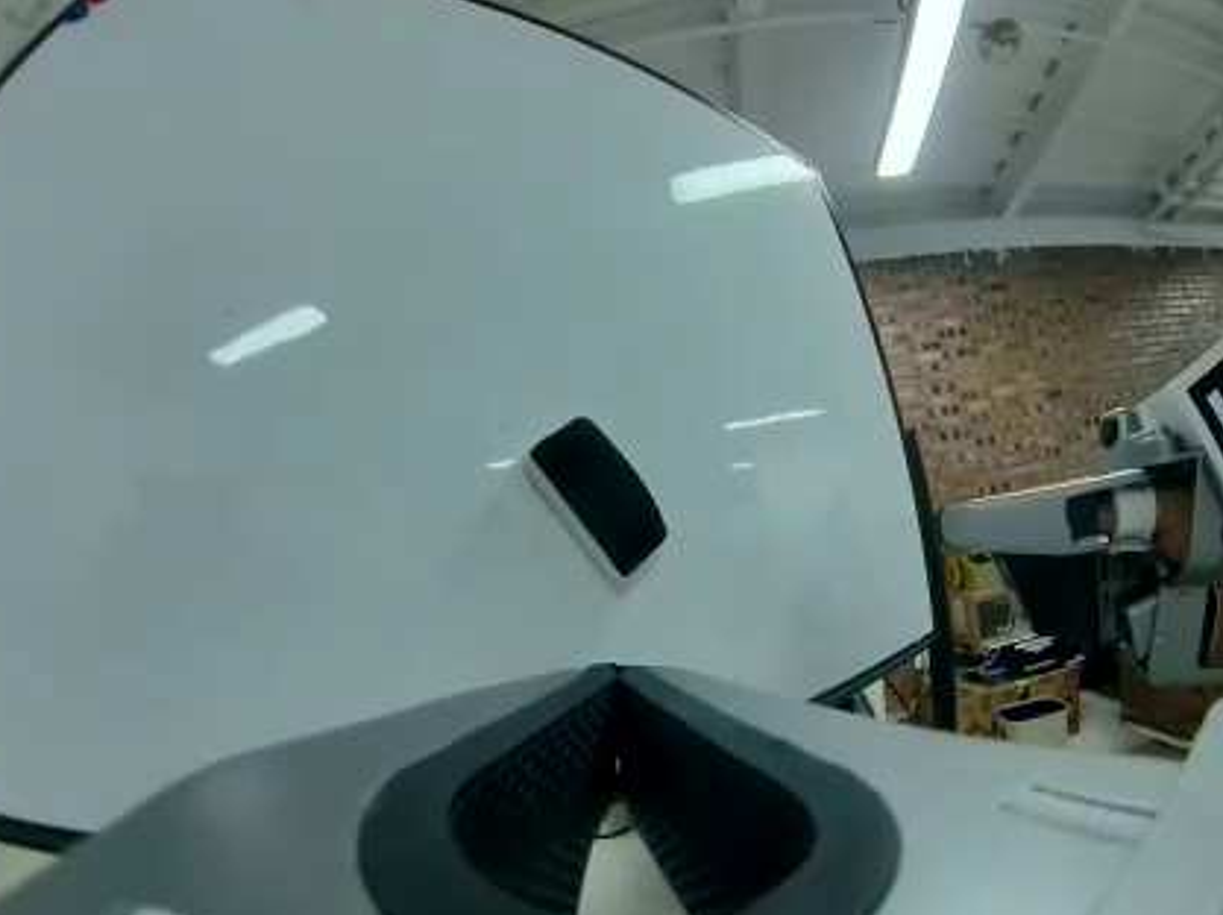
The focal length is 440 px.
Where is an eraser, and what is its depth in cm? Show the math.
Pixel: (599, 497)
Edges: (549, 435), (649, 563)
Span in the image = sqrt((649 - 549)**2 + (563 - 435)**2) = 162 px
True span ~ 11.5 cm
Depth = focal length * true span / span in the image = 440 * 11.5 / 162 = 31.2 cm
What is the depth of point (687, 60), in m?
1.802
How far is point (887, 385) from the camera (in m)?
0.675
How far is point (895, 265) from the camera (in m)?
2.455
